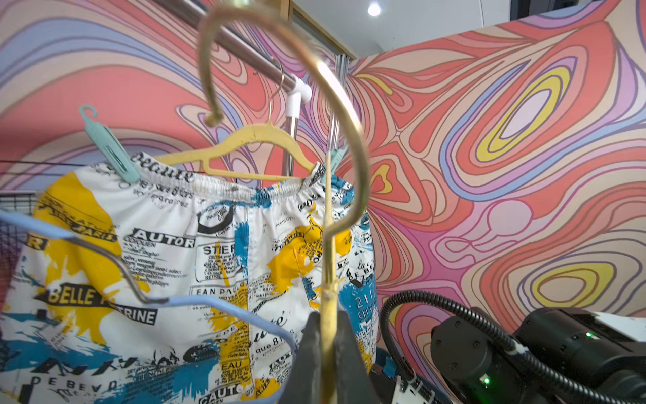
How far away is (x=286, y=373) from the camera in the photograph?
0.385 m

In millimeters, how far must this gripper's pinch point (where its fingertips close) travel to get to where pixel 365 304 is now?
373

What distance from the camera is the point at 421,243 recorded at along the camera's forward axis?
70.0 centimetres

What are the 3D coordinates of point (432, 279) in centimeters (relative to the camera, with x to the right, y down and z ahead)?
(32.7, 22.9, 68.3)

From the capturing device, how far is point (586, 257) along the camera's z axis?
0.491 metres

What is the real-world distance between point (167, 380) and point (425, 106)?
789 mm

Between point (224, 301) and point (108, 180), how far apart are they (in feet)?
0.568

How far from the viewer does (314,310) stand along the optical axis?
1.226 ft

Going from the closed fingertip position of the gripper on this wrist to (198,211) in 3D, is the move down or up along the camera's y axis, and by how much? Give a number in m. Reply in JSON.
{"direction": "up", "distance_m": 0.037}

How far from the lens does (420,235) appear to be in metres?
0.703

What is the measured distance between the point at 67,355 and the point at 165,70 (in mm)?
483

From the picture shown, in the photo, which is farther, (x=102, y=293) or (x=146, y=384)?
(x=146, y=384)

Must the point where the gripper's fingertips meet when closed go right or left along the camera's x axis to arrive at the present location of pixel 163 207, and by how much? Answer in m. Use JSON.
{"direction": "left", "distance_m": 0.172}

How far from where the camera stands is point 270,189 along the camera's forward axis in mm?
309

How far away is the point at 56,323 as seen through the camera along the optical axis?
0.646ft

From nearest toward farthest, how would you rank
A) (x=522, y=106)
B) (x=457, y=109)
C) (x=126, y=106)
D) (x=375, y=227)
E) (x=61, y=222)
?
(x=61, y=222) < (x=126, y=106) < (x=522, y=106) < (x=457, y=109) < (x=375, y=227)

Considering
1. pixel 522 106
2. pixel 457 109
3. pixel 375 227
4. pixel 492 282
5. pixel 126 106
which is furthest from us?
pixel 375 227

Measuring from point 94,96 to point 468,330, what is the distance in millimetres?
646

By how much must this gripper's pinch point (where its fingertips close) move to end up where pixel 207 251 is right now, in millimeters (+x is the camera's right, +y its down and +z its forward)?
(-137, 7, 170)

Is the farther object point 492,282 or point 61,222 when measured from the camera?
point 492,282

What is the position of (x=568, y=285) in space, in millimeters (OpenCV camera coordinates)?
(550, 184, 508)

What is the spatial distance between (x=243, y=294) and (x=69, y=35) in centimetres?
48.5

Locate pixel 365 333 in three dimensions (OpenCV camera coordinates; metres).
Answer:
(0.078, 0.242, 0.432)

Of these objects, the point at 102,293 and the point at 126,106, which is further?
the point at 126,106

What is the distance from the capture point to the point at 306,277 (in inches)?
14.59

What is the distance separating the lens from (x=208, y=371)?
0.968 ft

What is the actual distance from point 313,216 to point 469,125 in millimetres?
531
